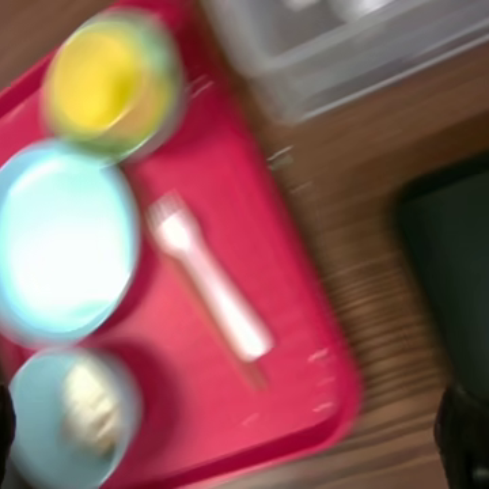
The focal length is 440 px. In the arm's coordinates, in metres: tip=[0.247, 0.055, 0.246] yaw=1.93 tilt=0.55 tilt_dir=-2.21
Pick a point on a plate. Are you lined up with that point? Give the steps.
Plate: pixel (55, 245)
Going straight down, the gripper lands at: (330, 298)
Error right in the image ≈ -0.257 m
Error up in the image ≈ 0.040 m
Image right, in the arm's axes = (cos(yaw), sin(yaw)) = (cos(1.93), sin(1.93)) = (-0.352, 0.936)
Image up, in the arm's axes = (-sin(yaw), cos(yaw)) = (-0.936, -0.352)
Move = error right × image right + error up × image up = -0.257 × (-0.352, 0.936) + 0.040 × (-0.936, -0.352) = (0.053, -0.255) m
Goal = tip + move = (0.247, 0.055) + (0.053, -0.255) = (0.300, -0.200) m
Length of the move = √(0.053² + (-0.255)²) = 0.260 m
Lined up (within 0.02 m)? 0.260 ≥ 0.02, so no
